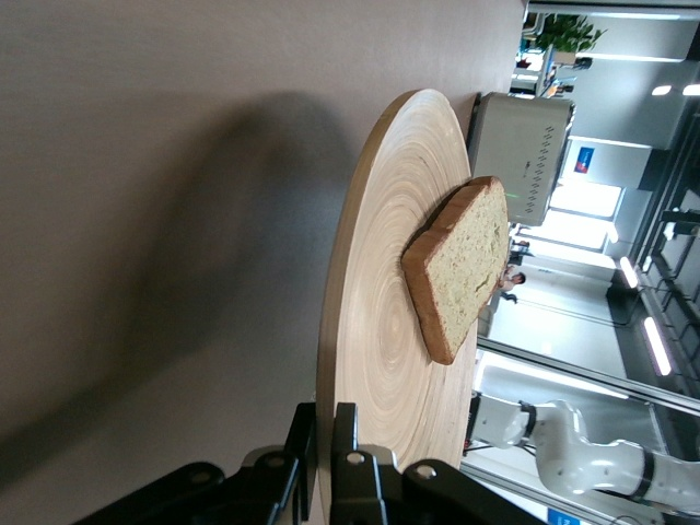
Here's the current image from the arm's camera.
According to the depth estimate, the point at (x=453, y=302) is 30.3 centimetres from the camera.
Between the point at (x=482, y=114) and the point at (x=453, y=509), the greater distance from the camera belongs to the point at (x=482, y=114).
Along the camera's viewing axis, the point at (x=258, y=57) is 20.8 centimetres out.
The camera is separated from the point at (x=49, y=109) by 12.6 centimetres.
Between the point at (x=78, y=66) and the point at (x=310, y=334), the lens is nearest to the point at (x=78, y=66).
